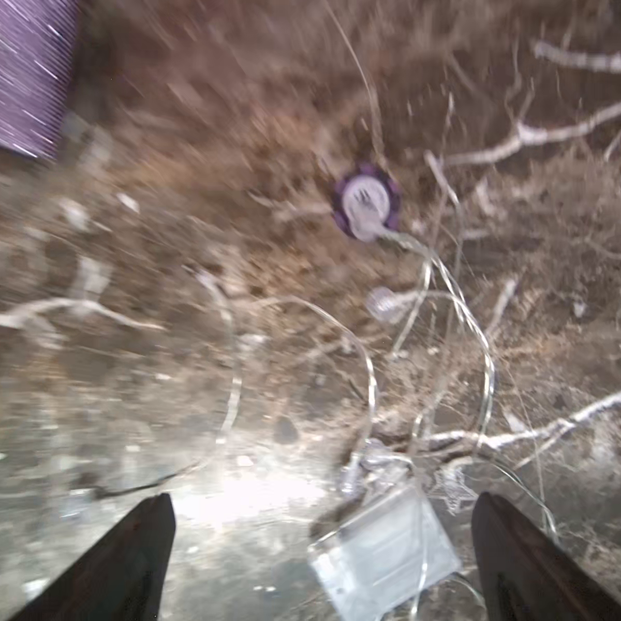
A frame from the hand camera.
1. To center the gripper on the purple glitter microphone at (14, 37), go left or right?
left
2. How far off are the gripper fingertips from the purple poker chip at (366, 192) (millimetres)?
166 millimeters
3. how far do the fingers have to go forward to get to the purple glitter microphone at (14, 37)
I need it in millimetres.
141 millimeters
